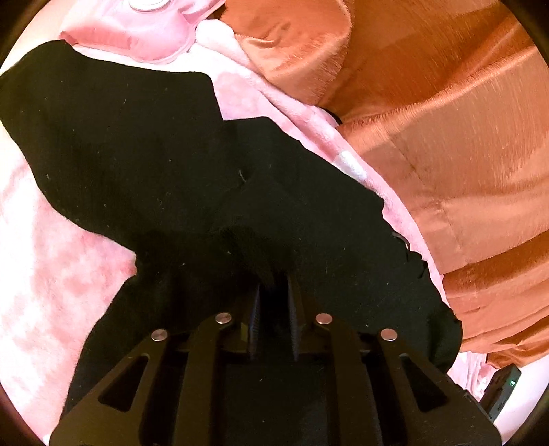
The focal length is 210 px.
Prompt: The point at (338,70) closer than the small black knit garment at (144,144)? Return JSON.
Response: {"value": false}

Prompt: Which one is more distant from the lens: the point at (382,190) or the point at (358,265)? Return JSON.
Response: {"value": "point at (382,190)"}

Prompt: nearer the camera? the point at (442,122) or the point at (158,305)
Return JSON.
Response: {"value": "point at (158,305)"}

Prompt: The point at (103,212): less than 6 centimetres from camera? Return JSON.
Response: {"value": false}

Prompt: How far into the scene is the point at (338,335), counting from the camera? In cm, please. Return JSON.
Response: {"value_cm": 6.7}

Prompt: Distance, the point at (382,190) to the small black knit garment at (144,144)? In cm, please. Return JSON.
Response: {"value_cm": 24.5}

